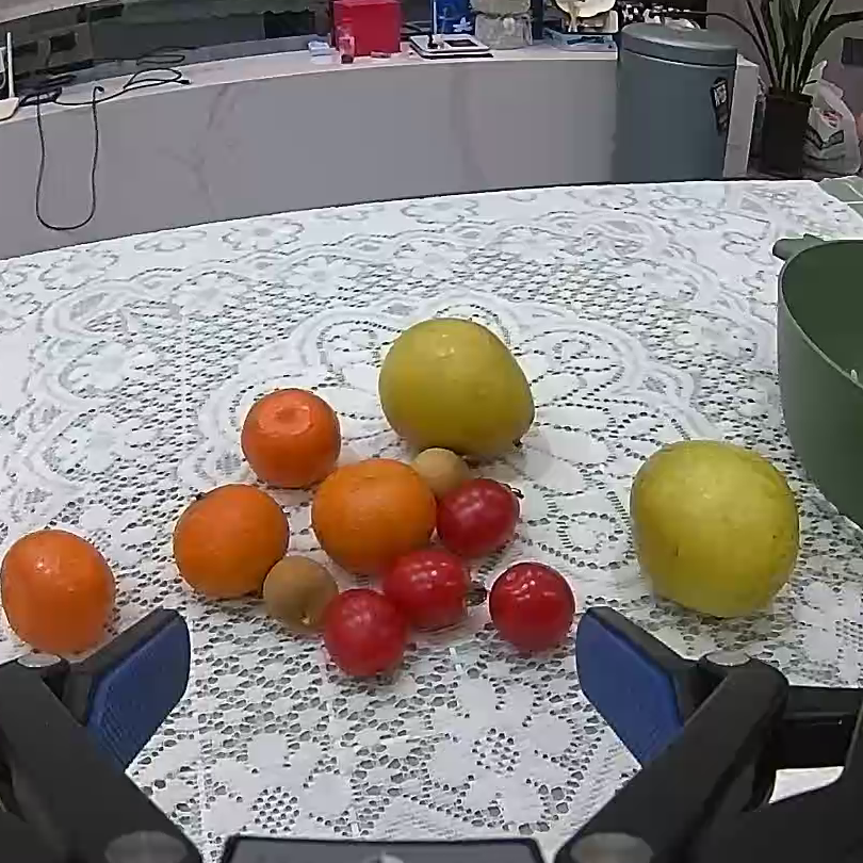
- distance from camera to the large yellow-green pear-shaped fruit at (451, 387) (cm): 33.3
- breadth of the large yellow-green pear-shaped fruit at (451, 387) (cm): 6.7
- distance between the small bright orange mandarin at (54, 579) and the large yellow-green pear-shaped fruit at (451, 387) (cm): 17.6
